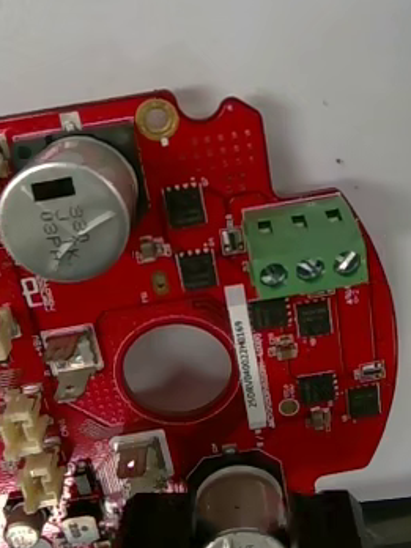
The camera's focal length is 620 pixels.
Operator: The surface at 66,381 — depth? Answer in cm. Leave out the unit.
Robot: 11
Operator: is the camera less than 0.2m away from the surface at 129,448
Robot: yes
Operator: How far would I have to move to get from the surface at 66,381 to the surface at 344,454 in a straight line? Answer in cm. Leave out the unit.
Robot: 5
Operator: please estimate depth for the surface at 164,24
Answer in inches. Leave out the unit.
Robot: 4
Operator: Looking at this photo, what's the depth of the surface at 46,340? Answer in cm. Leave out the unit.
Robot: 11
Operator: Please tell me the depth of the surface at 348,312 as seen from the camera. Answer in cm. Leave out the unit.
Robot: 11
